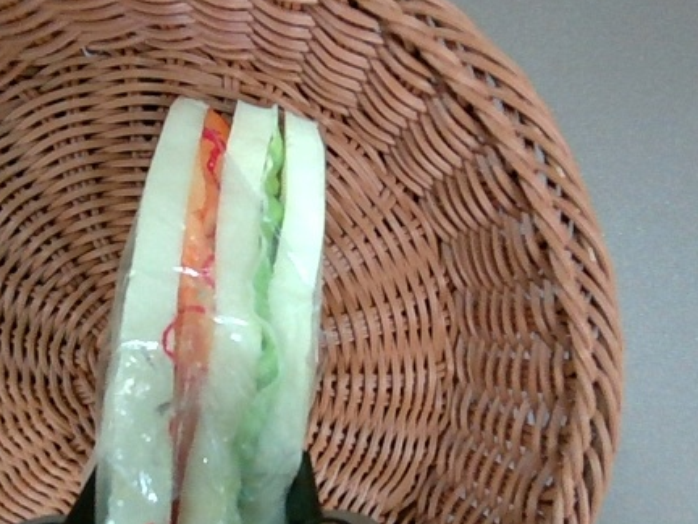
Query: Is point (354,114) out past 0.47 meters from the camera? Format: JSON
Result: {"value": false}
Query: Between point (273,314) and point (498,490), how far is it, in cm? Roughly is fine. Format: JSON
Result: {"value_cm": 11}
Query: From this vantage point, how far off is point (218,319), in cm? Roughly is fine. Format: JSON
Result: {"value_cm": 14}
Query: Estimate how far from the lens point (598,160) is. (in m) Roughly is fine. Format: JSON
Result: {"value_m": 0.24}
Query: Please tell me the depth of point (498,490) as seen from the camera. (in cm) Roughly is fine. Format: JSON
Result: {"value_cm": 21}
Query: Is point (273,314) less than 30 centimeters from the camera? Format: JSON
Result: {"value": true}
